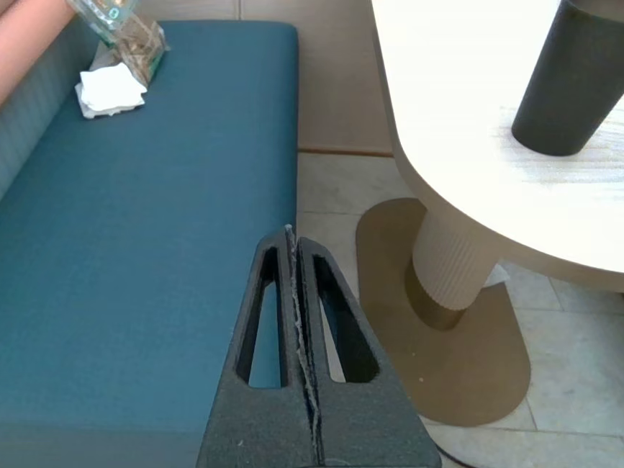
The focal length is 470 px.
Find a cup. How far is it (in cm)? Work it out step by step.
Pixel: (591, 75)
Opposite edges: (547, 36), (623, 93)
Size in the image = √((623 − 547)² + (93 − 36)²) = 95 px
Real size ≈ 7.8 cm
Distance from the camera = focal length × real size / size in the image = 470 × 7.8 / 95 = 38.6 cm
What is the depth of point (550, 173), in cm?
40.3
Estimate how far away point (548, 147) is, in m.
0.416
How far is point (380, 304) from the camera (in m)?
1.271
